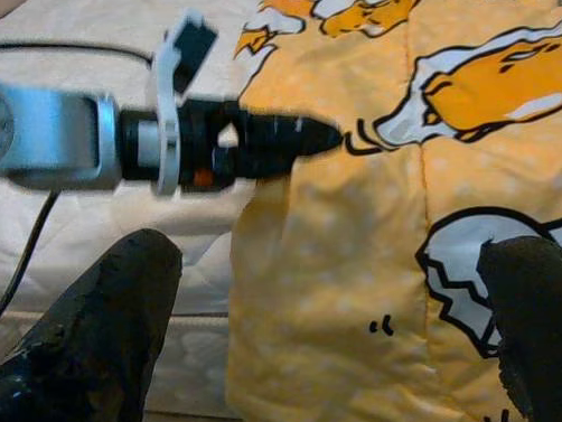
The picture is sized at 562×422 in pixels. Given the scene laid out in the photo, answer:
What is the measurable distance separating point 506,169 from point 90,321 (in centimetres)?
30.7

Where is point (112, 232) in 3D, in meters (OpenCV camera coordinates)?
(-0.155, 0.020, 0.425)

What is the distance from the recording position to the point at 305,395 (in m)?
0.378

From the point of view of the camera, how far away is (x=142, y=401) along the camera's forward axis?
7.5 cm

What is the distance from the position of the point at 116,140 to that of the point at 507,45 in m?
0.359

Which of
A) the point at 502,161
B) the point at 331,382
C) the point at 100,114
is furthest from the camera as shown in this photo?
the point at 331,382

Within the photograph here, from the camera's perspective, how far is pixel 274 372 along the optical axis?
1.229 feet

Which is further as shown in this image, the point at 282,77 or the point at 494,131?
the point at 282,77

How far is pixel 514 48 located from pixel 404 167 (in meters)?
0.186

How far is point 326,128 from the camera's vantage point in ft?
0.988

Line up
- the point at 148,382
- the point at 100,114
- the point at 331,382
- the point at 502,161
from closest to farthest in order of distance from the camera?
the point at 148,382, the point at 100,114, the point at 502,161, the point at 331,382

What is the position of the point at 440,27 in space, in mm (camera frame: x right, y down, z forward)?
(167, -192, 473)

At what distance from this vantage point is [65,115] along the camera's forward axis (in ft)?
0.782

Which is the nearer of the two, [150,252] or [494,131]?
[150,252]

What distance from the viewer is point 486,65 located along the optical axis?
1.328 ft

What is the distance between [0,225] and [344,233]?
1.208 feet

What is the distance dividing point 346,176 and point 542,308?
258 mm

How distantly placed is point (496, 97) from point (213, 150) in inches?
9.63

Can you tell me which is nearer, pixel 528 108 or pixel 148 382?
pixel 148 382

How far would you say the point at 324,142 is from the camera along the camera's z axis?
301 mm

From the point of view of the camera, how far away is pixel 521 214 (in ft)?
0.982

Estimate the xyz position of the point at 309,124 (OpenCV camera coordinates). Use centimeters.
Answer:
(1.8, -5.5, 29.4)

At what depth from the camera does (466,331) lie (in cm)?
32.0
